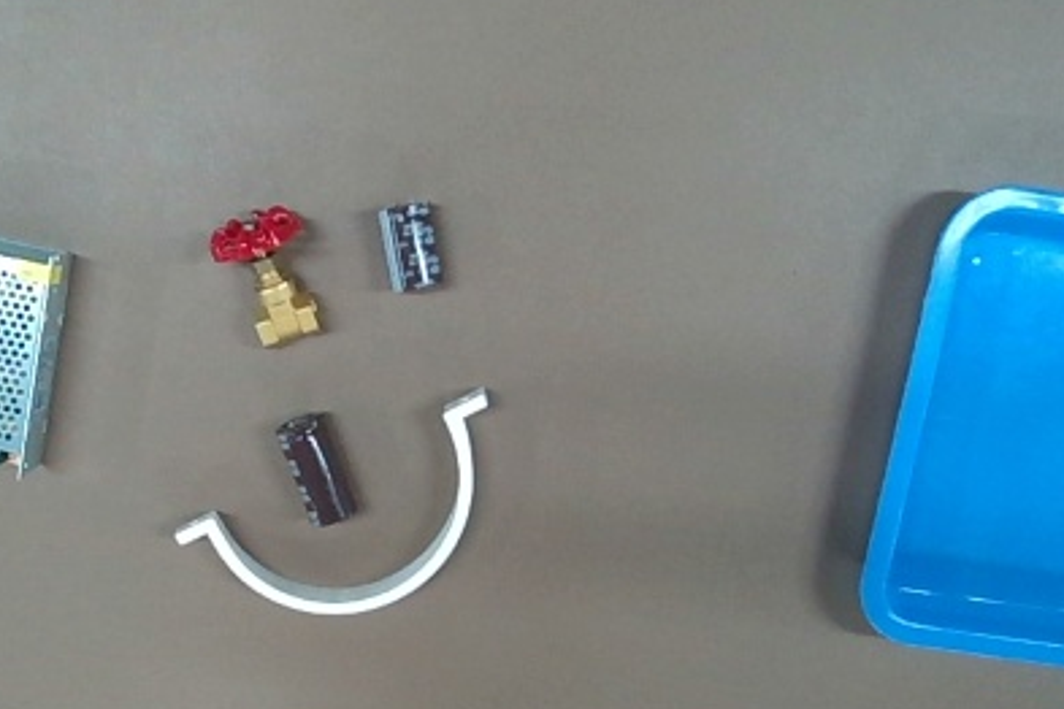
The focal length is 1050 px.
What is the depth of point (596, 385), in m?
0.616
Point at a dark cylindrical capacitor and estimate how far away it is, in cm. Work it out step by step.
Position in the image: (307, 439)
Edges: (299, 418), (334, 524)
Size in the image = √((334 - 299)² + (524 - 418)²) = 112 px
True size ≈ 6.5 cm
Depth = focal length × true size / size in the image = 1050 × 6.5 / 112 = 60.9 cm
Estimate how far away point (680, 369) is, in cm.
61.4
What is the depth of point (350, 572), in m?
0.641
